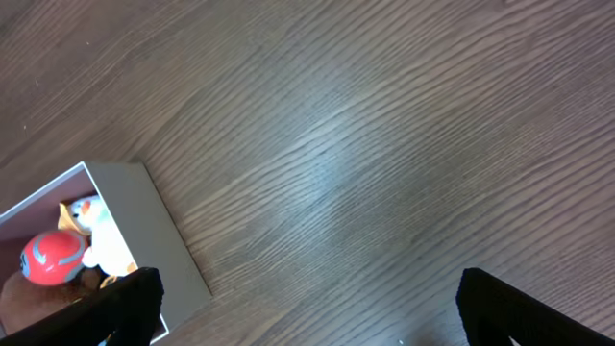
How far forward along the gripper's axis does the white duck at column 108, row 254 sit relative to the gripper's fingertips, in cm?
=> 18.9 centimeters
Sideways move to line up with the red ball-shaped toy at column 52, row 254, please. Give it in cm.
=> left by 26.4 centimeters
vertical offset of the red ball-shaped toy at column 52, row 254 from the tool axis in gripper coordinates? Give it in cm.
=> down by 14.0 centimeters
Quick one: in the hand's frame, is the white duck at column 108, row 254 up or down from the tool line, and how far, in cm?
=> down by 14.5 centimeters
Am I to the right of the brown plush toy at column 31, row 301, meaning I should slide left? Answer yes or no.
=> yes
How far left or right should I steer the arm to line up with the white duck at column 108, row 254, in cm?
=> left by 21.0 centimeters
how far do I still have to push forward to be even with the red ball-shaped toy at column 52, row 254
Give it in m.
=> 0.183 meters
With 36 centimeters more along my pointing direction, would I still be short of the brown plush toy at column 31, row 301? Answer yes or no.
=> no
